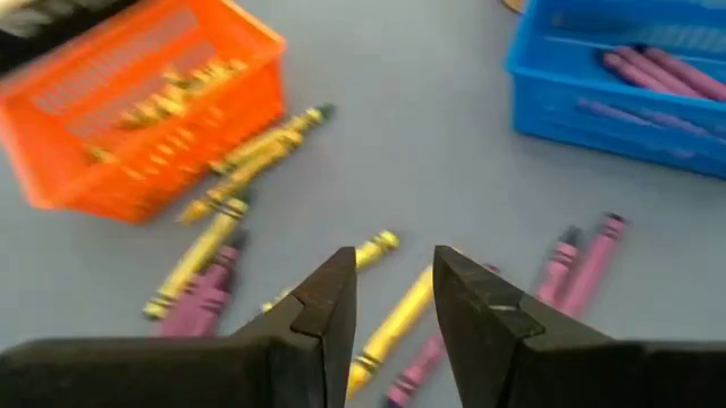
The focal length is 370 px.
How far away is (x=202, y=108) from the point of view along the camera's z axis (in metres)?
0.20

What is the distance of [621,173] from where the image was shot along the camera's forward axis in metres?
0.20

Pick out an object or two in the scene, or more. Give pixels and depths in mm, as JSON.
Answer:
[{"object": "loose crayons", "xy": [406, 314], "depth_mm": 180}]

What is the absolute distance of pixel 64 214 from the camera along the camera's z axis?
0.25 meters

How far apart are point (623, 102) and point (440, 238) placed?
0.350 feet

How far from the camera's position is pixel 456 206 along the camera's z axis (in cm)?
20.9

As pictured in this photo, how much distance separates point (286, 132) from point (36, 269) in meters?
0.18

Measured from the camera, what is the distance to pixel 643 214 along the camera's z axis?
0.627ft

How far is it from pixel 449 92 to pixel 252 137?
0.14 m

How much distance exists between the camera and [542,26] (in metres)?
0.25

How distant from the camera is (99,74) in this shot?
0.820 feet

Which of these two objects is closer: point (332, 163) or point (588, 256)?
point (588, 256)

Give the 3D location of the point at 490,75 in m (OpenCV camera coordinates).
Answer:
(0.089, -0.087, 0.252)

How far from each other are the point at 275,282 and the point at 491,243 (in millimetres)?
120

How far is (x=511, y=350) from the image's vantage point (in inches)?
2.54

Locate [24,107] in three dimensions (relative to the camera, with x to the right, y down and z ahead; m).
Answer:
(-0.212, -0.060, 0.230)

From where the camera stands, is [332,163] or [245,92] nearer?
[245,92]

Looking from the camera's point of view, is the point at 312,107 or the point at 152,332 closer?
the point at 152,332
